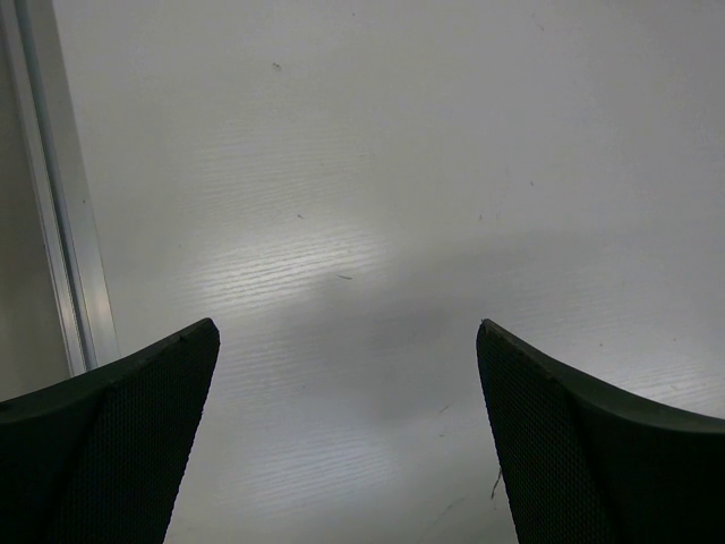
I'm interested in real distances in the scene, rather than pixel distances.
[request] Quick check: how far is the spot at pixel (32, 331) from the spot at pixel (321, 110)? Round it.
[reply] 0.26 m.
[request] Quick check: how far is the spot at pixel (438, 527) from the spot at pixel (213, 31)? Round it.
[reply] 0.41 m.
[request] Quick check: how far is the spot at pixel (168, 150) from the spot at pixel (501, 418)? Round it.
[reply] 0.30 m.
